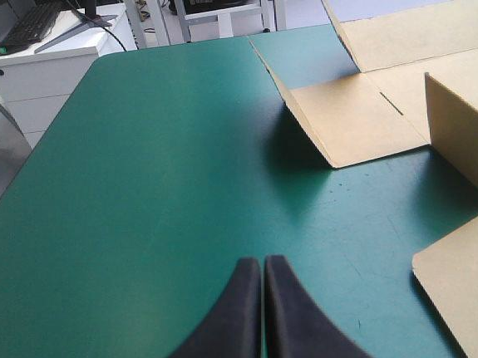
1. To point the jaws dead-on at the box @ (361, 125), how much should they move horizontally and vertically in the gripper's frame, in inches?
Right: 4.7 in and down: 1.4 in
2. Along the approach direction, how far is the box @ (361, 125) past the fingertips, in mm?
Around 359 mm
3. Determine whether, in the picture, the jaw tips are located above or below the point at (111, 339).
Above
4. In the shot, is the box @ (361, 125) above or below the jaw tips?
Above
